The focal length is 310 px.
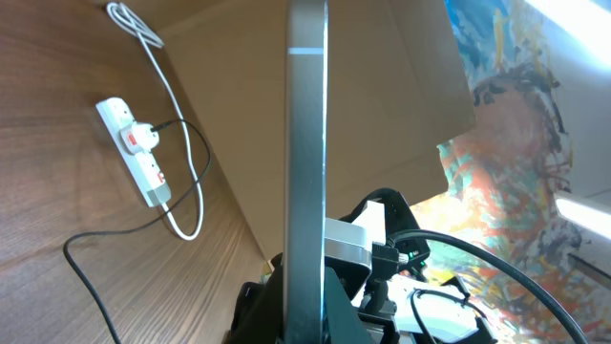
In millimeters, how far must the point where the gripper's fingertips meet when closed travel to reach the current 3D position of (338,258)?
54

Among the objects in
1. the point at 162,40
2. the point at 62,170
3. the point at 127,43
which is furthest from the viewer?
the point at 162,40

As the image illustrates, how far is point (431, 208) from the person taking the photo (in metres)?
2.747

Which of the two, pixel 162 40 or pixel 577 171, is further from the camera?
pixel 577 171

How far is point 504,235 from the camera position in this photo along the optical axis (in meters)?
2.782

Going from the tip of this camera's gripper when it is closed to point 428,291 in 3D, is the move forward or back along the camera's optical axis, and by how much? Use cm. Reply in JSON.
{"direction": "forward", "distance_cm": 27.2}

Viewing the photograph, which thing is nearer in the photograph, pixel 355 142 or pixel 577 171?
pixel 355 142

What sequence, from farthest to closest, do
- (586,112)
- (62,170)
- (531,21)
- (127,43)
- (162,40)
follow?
(586,112) → (531,21) → (162,40) → (127,43) → (62,170)

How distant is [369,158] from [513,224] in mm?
2496

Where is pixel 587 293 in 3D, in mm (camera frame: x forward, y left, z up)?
(2843, -2614, -1123)

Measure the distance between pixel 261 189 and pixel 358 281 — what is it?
0.863 m

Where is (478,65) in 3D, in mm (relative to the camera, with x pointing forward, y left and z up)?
(2410, -1358, 843)

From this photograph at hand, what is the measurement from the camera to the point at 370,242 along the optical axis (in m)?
0.153

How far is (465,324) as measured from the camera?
15.12 inches

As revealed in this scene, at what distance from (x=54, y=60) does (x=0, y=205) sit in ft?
0.862

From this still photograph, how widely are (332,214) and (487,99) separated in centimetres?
213.8

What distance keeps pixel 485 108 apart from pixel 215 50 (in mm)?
2354

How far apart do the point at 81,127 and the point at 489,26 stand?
2.761 metres

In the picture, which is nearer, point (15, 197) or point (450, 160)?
point (15, 197)

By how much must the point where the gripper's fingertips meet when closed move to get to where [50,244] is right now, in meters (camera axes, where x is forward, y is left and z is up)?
(0.265, 0.300, -0.050)

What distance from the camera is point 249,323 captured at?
0.199 ft

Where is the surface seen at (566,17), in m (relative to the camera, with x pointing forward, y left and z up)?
(1.653, -1.407, 0.837)

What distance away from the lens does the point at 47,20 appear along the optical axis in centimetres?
48.8

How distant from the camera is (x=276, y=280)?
8.0 cm

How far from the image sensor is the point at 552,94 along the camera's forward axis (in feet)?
8.069

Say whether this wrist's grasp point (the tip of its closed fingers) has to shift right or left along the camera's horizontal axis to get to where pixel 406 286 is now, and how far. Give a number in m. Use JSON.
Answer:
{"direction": "right", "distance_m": 0.115}

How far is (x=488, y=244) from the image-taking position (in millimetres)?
2812
